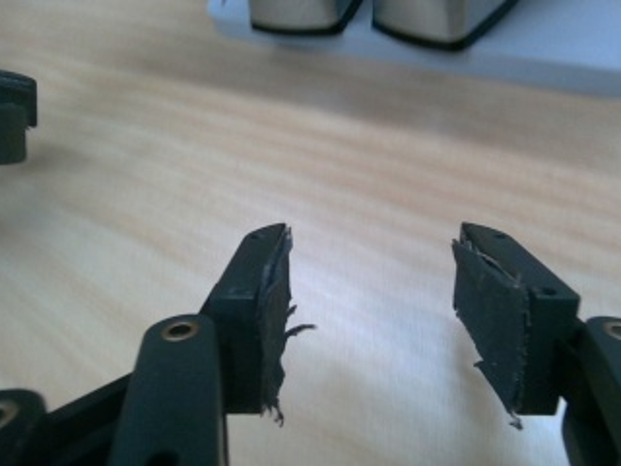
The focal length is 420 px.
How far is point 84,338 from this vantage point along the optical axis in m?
0.160

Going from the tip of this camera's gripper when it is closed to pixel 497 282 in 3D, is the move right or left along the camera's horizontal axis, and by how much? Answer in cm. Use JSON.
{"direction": "right", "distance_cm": 1.7}

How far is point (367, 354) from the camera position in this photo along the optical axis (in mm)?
128

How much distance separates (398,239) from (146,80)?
0.597 ft

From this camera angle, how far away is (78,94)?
257 mm

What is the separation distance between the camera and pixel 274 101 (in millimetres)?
205

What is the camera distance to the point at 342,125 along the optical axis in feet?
0.605

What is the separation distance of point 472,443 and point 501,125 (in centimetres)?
11.6

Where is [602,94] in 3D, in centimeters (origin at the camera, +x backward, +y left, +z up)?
(-15.5, -11.3, 5.4)

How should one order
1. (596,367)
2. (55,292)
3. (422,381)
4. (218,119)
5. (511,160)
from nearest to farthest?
(596,367)
(422,381)
(511,160)
(55,292)
(218,119)

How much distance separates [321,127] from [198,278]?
8.3 centimetres

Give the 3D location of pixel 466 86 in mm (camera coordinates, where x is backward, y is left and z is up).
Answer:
(-177, -67, 63)

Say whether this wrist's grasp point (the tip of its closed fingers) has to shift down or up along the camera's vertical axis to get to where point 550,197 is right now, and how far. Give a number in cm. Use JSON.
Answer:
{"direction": "up", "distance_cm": 1.9}

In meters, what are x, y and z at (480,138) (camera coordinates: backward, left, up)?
(-0.161, -0.066, 0.037)

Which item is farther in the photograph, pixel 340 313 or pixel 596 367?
pixel 340 313

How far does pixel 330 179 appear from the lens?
6.67 inches

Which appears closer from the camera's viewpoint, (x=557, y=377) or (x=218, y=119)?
(x=557, y=377)

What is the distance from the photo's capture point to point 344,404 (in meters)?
0.122

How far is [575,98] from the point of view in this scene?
0.521 feet

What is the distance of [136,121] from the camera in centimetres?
22.6

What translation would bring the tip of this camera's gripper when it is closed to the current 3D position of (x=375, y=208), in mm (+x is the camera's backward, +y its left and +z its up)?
(-44, -8, 15)

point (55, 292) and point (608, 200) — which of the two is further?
point (55, 292)

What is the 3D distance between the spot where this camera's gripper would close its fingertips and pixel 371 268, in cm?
3.3

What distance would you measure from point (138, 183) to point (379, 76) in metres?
0.122

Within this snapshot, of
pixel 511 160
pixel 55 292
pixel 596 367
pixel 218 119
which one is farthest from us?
pixel 218 119

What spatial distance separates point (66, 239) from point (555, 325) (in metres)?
0.193

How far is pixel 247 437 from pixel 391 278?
66mm
